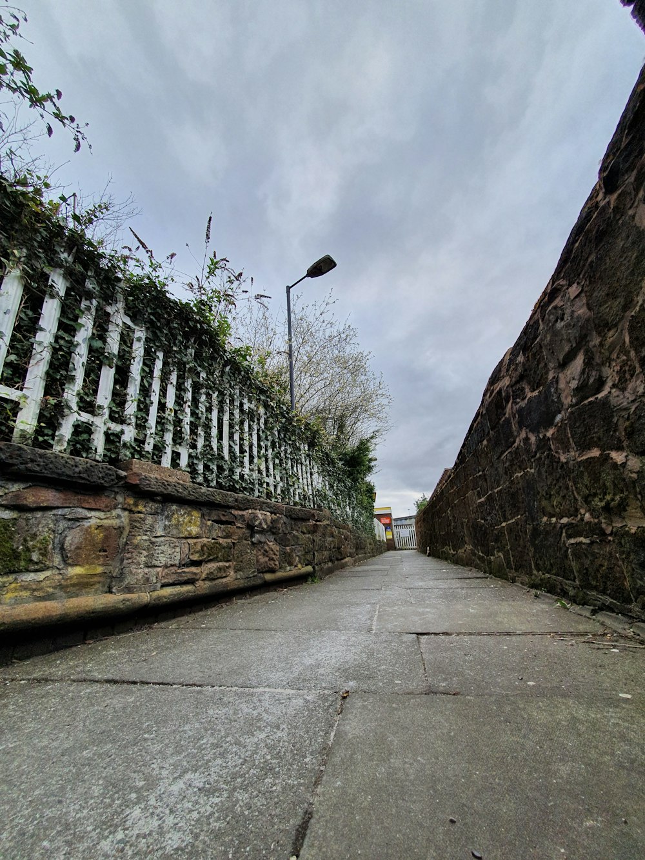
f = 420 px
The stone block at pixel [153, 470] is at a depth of 5.6 feet.
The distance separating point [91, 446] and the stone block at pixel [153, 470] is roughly 0.8 feet.
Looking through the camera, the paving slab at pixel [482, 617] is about 5.0 feet away.
